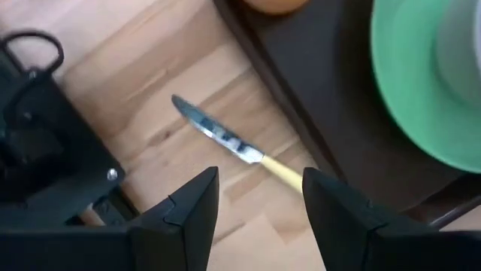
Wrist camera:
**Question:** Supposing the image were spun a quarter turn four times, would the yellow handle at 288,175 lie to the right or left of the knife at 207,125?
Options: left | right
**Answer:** right

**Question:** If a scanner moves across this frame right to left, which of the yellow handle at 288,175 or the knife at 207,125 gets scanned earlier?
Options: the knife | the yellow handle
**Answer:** the yellow handle

